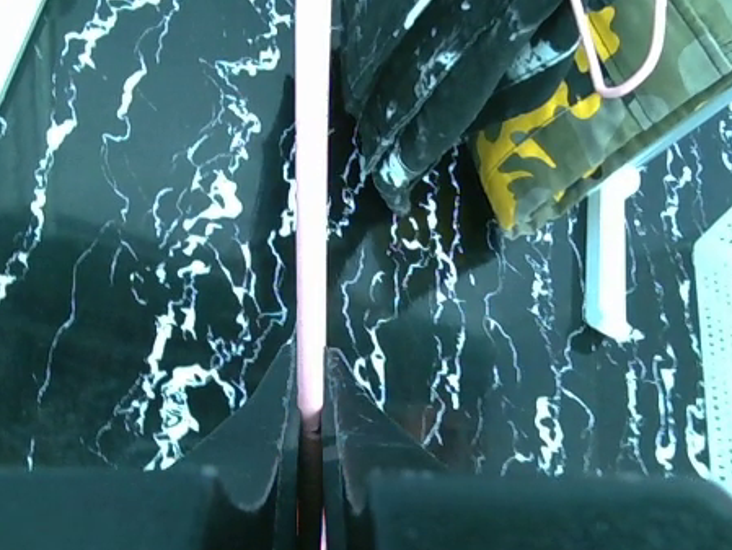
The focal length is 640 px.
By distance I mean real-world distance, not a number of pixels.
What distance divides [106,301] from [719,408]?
0.539m

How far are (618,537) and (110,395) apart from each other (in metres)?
0.400

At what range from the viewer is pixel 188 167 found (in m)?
0.472

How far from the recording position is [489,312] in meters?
0.548

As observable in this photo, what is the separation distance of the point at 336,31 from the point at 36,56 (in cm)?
26.3

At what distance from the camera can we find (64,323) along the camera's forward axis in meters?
0.391

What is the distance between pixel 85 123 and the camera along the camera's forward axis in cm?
44.9

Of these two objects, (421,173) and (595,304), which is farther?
(595,304)

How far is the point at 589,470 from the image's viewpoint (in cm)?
53.1

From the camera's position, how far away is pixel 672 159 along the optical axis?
75.5cm

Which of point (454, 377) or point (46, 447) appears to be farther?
point (454, 377)

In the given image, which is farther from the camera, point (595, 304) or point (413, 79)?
point (595, 304)

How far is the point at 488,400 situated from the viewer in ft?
1.685

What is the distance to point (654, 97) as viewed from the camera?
436mm

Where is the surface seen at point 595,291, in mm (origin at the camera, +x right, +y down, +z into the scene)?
(210, 15, 597)

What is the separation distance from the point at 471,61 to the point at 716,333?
0.411 meters

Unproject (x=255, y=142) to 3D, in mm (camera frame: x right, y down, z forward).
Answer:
(-90, -106, 508)

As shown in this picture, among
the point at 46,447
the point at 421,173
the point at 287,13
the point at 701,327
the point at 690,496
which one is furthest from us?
the point at 701,327

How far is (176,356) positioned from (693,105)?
0.382 metres

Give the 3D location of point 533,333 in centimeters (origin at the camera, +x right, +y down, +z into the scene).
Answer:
(14.5, 5.1, 56.1)

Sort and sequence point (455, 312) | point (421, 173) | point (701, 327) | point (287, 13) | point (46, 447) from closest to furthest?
point (46, 447) < point (421, 173) < point (455, 312) < point (287, 13) < point (701, 327)

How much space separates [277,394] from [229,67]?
0.465 metres

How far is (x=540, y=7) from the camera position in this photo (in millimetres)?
335
